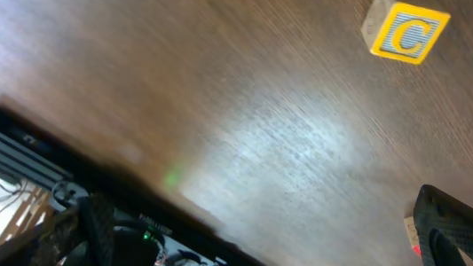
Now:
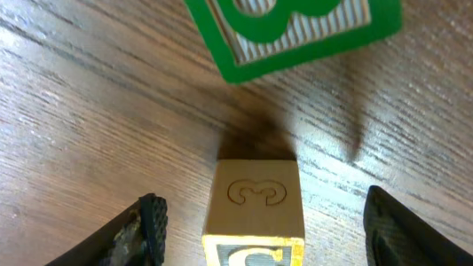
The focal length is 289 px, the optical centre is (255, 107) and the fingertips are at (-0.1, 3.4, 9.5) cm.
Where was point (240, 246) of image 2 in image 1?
[409, 17]
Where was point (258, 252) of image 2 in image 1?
[416, 24]
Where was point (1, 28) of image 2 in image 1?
out of view
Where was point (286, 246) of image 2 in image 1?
[436, 20]
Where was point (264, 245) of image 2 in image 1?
[424, 18]
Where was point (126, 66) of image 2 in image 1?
out of view
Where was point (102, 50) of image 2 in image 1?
out of view
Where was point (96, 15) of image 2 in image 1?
out of view
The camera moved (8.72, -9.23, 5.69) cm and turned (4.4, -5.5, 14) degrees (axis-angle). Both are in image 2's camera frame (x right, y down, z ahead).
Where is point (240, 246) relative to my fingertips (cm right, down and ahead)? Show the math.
Same point in image 1: (409, 17)
Lens distortion: small
With the camera's turn undone = (409, 17) rotated by (-4.4, 5.5, -14) degrees = (417, -2)
Parallax in y = -2 - 246 = -248 px
Pixels from centre = -2 - 107 = -109 px
Depth = (focal length · move down - pixels from centre · move ahead) / parallax = (289 · (-9.23) - (-109) · 5.69) / (-248) = (-2667.47 - (-620.21)) / (-248) = -2047.26 / (-248) = 8.3 cm
Right of the camera = (x - centre x) · depth / focal length = (240 - 255) · 8.3 / 289 = -0.4 cm
Down from the camera = (y - centre y) · depth / focal length = (246 - 107) · 8.3 / 289 = 4.0 cm
Offset = (right, down, depth) - fingertips = (-0.4, 4.0, 8.3) - (-0.1, 3.4, 9.5) = (-0.3, 0.6, -1.2) cm
If I closed now, would that point be between the fingertips? yes
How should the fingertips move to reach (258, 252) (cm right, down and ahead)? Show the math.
Same point in image 1: (416, 24)
Lens distortion: small
With the camera's turn undone = (416, 24) rotated by (-4.4, 5.5, -14) degrees = (426, 3)
Parallax in y = 3 - 252 = -249 px
Pixels from centre = 3 - 107 = -104 px
Depth = (focal length · move down - pixels from centre · move ahead) / parallax = (289 · (-9.23) - (-104) · 5.69) / (-249) = (-2667.47 - (-591.76)) / (-249) = -2075.71 / (-249) = 8.3 cm
Right of the camera = (x - centre x) · depth / focal length = (258 - 255) · 8.3 / 289 = 0.1 cm
Down from the camera = (y - centre y) · depth / focal length = (252 - 107) · 8.3 / 289 = 4.2 cm
Offset = (right, down, depth) - fingertips = (0.1, 4.2, 8.3) - (-0.1, 3.4, 9.5) = (0.2, 0.8, -1.2) cm
If I closed now, would that point be between the fingertips? yes
